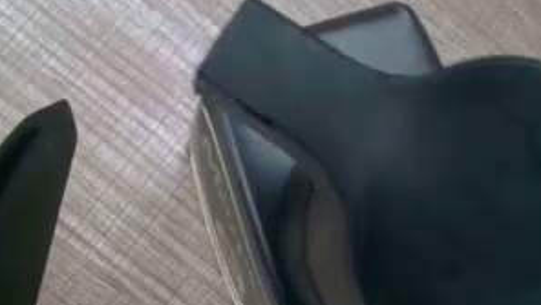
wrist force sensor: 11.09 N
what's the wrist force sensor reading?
it's reading 11.09 N.
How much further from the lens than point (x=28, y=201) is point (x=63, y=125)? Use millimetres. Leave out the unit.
21
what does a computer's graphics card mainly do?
renders images for the display
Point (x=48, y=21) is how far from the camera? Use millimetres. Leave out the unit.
178
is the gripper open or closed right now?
it looks open, with a wide gap between the dark parts on the left and right.
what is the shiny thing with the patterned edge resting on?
it's resting on a grey-brown surface with a streaky, woodgrain-like pattern.
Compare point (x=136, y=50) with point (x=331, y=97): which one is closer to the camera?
point (x=331, y=97)
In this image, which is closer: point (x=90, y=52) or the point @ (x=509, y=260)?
point @ (x=509, y=260)
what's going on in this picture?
it's a close-up, slightly blurry view of dark gripper parts over a shiny black object with a gold-toned patterned edge, on a grey-brown streaky surface.
